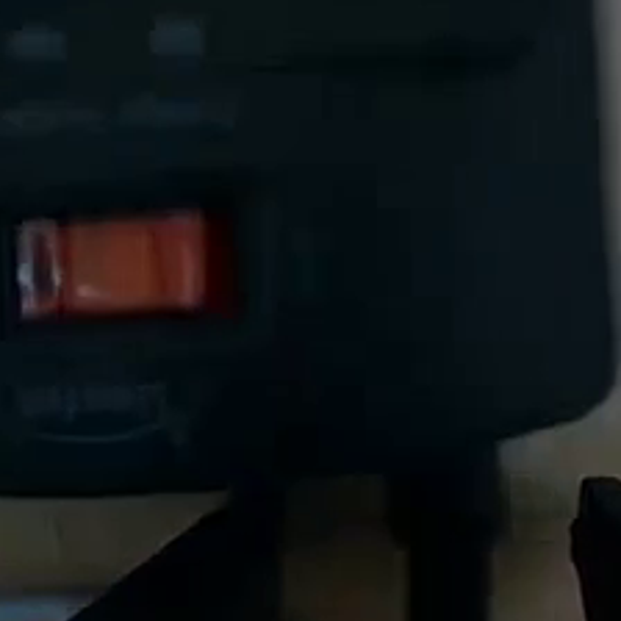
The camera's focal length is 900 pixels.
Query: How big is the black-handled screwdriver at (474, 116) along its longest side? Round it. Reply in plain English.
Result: I can't answer that: there isn't a black-handled screwdriver in the photo.
